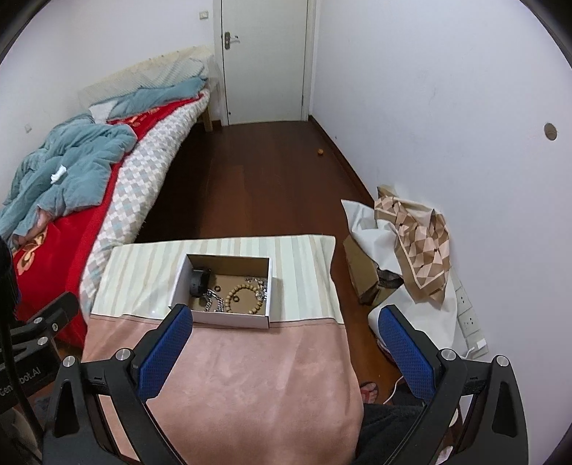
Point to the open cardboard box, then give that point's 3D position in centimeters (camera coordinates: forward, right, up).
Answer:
(223,288), at (44.9, -13.2, -11.6)

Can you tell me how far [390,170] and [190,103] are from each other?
4.630 feet

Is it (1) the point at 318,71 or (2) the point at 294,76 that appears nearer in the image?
(1) the point at 318,71

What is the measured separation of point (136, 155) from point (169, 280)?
676 mm

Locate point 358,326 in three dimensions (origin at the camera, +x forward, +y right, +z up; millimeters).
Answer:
(823, 298, -378)

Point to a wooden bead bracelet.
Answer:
[245,299]

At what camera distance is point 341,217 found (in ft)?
4.117

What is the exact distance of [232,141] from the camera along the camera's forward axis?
185.9 centimetres

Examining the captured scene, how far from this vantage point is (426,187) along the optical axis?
0.764m

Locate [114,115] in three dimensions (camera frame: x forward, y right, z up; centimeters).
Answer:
(135.1, -152.2, 106.9)

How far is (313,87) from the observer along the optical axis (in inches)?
76.51

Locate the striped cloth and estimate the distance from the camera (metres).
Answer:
(141,275), 0.455 metres

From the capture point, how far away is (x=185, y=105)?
1293mm

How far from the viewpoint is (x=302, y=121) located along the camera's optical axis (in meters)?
2.244

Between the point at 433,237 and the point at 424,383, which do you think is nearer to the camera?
the point at 424,383

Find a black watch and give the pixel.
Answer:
(196,280)

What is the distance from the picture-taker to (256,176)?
148.8 cm

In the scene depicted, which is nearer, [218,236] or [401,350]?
[401,350]

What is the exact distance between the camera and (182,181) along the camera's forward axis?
144.3 cm

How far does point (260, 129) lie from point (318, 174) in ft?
3.094

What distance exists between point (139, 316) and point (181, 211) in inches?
38.08
